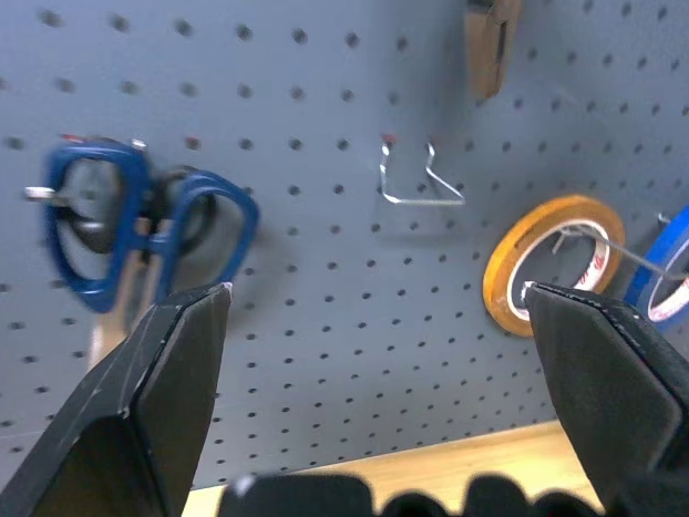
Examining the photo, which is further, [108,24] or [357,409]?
[357,409]

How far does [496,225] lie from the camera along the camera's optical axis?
10.79 inches

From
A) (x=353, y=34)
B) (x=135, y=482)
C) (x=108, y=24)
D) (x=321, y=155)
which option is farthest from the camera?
(x=321, y=155)

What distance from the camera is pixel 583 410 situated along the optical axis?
8.4cm

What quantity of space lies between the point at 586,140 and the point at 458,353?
171mm

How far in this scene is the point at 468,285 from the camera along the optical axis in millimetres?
296

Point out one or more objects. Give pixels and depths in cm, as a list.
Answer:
- empty hook [422, 200]: 25.1 cm

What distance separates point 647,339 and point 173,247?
175mm

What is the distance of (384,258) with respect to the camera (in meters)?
0.267

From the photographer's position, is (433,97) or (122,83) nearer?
(122,83)

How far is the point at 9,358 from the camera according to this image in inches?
9.60

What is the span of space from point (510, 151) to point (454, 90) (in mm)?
53

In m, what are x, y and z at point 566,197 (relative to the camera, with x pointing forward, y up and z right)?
(0.275, 0.038, 0.140)

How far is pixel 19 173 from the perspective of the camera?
0.635 ft

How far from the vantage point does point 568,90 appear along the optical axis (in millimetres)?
239

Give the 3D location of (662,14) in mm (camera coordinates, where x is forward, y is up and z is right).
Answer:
(231, 129, 169)

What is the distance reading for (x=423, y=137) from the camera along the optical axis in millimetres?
230

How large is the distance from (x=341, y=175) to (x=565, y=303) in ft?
0.516
